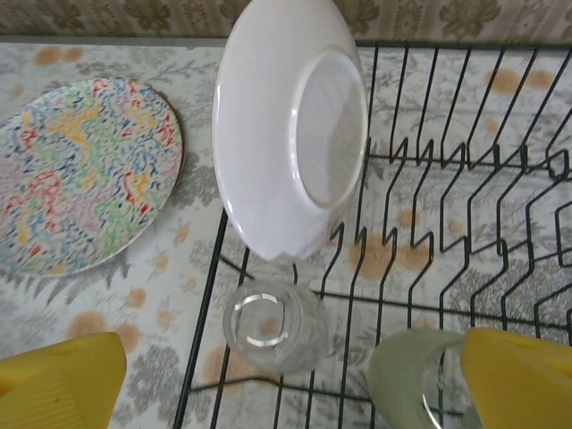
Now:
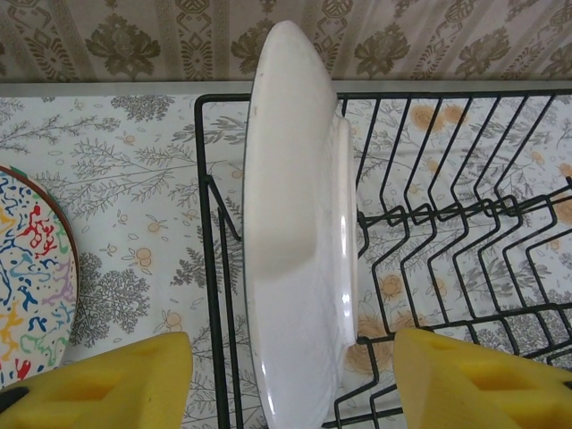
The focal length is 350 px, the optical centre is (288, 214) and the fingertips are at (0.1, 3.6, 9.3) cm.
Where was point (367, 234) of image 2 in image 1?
[400, 173]
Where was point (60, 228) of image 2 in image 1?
[178, 130]
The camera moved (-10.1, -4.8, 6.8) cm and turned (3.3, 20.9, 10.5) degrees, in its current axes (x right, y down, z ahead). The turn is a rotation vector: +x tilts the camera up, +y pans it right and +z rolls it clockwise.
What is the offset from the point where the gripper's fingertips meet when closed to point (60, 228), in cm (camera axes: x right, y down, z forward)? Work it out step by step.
In image 1: (178, 130)
Lens distortion: small
Corrected for the turn = (178, 130) rotated by (-3.3, -20.9, -10.5) degrees = (-2, 174)
Disparity in x = -2 - 60 = -62 px
Pixels from centre = -2 - 288 = -290 px
Depth = (focal length · move right - pixels from centre · move ahead) / disparity = (350 · (-10.1) - (-290) · 6.8) / (-62) = (-3535 - (-1972)) / (-62) = -1563 / (-62) = 25.2 cm
Right of the camera ≈ -16.6 cm
Down from the camera ≈ 1.0 cm
From the fingertips = (right, down, depth) - fingertips = (-16.6, 1.0, 25.2) - (0.1, 3.6, 9.3) = (-16.7, -2.6, 15.9) cm
Would closing now pinch that exact spot? no
